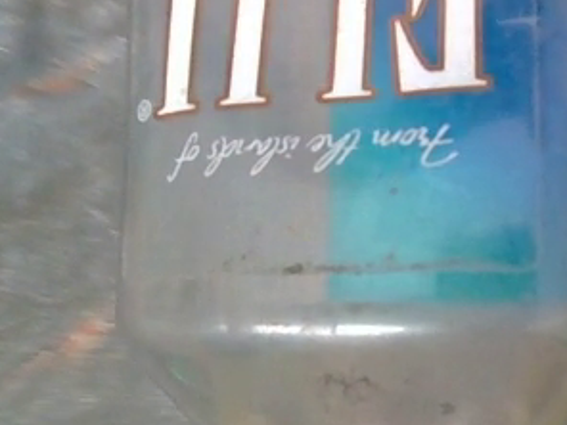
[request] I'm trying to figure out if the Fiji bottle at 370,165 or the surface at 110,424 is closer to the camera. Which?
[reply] Fiji bottle at 370,165
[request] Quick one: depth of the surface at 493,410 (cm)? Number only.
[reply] 6.4
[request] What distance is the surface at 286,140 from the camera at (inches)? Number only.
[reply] 2.7
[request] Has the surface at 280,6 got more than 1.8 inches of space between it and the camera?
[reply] yes
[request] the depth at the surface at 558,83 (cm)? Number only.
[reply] 6.3
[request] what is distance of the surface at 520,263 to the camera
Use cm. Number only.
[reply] 6.1
